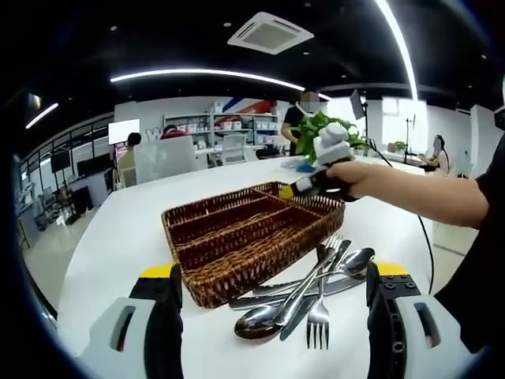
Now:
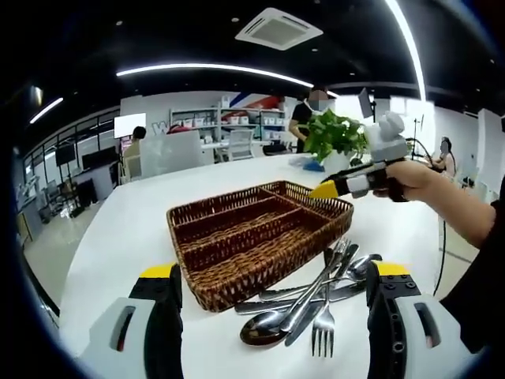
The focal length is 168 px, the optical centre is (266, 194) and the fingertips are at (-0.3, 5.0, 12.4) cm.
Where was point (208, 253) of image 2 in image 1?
[203, 251]
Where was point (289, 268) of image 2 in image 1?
[282, 263]
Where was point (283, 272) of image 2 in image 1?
[276, 268]
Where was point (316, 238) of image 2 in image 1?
[307, 234]
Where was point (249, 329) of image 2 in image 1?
[243, 323]
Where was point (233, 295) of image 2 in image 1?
[227, 291]
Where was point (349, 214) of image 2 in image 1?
[340, 211]
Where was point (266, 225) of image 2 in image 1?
[258, 223]
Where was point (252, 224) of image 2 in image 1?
[244, 223]
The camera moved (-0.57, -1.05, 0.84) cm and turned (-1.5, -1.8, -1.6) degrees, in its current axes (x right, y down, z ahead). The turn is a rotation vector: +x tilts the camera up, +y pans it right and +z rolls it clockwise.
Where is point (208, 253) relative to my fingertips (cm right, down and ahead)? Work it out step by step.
In image 1: (203, 251)
Lens distortion: small
Without the rotation = (203, 251) rotated by (1.5, 1.8, 1.6) degrees = (208, 244)
Shift in y = 244 - 253 = -9 px, too small to triangulate
Depth: about 23.8 cm
Right of the camera: about -9.0 cm
Down from the camera: about 9.0 cm
Offset = (right, down, depth) - fingertips = (-9.0, 9.0, 23.8) - (-0.3, 5.0, 12.4) = (-8.7, 4.0, 11.4) cm
If I closed now, would that point be between the fingertips? no
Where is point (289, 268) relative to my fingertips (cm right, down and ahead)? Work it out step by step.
In image 1: (282, 263)
Lens distortion: small
Without the rotation = (282, 263) rotated by (1.5, 1.8, 1.6) degrees = (285, 259)
Shift in y = 259 - 268 = -9 px, too small to triangulate
Depth: about 23.1 cm
Right of the camera: about 3.4 cm
Down from the camera: about 10.9 cm
Offset = (right, down, depth) - fingertips = (3.4, 10.9, 23.1) - (-0.3, 5.0, 12.4) = (3.7, 5.9, 10.7) cm
If I closed now, would that point be between the fingertips? no
